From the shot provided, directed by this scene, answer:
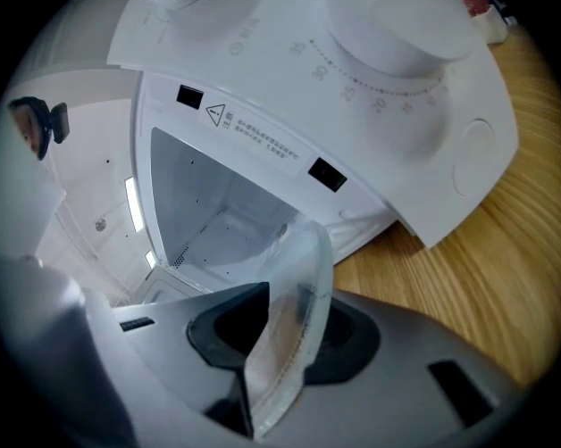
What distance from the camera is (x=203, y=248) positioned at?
306 millimetres

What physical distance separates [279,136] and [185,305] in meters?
0.105

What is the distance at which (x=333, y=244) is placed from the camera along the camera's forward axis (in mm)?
107

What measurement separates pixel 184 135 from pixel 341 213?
12.1cm

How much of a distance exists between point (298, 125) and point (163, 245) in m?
0.252

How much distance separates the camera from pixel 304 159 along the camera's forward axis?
0.070 m

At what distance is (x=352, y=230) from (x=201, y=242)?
0.335 metres

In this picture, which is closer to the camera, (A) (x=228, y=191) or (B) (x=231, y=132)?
(B) (x=231, y=132)

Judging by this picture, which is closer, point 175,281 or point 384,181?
point 384,181

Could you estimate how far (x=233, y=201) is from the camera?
39.9cm

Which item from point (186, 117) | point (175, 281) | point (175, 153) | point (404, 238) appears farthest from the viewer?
point (175, 281)

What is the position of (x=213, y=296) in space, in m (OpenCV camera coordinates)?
(-0.041, 0.045, 0.074)

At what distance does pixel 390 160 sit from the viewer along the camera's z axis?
0.058m

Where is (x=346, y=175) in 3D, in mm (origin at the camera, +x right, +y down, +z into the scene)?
(38, -28, 70)

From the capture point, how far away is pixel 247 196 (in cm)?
37.9

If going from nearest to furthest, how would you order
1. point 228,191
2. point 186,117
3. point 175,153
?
point 186,117 → point 175,153 → point 228,191

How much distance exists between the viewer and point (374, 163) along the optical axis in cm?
6.2

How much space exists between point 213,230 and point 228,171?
165 millimetres

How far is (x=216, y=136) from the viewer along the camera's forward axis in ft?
0.228

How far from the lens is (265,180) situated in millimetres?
83

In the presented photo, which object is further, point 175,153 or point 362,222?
point 175,153

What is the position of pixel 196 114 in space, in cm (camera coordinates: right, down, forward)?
(-5.3, -6.7, 6.1)
